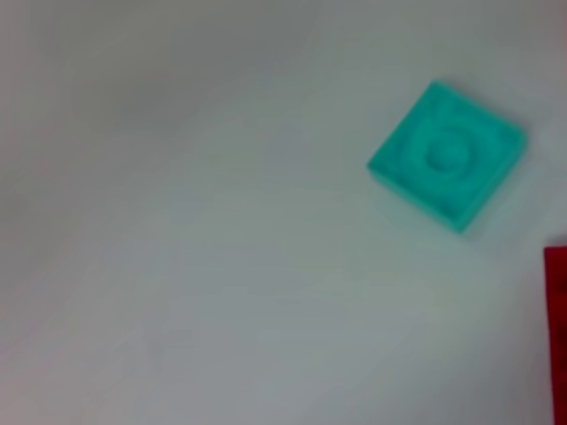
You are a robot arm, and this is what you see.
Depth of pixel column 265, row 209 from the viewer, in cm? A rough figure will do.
25 centimeters

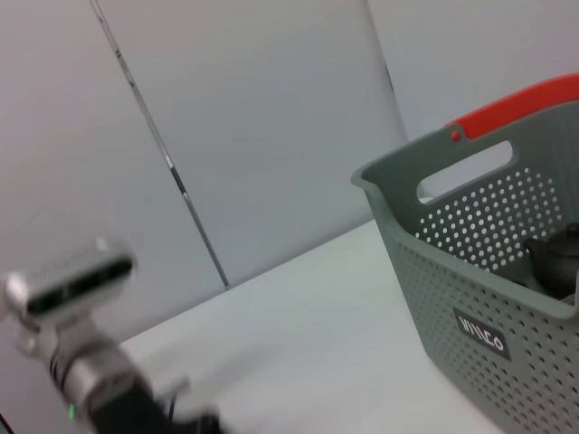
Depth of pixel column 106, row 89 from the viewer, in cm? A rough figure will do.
75 centimeters

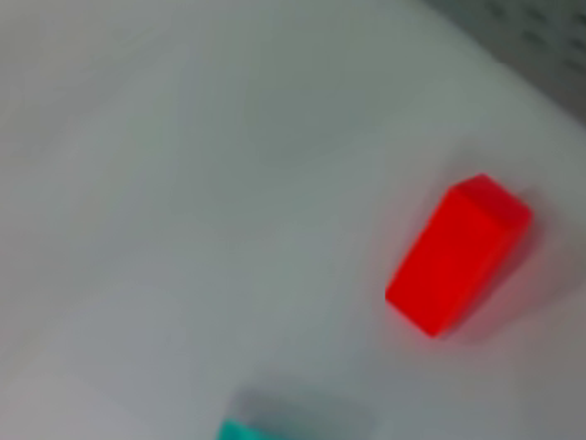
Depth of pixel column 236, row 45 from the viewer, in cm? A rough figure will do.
26 centimeters

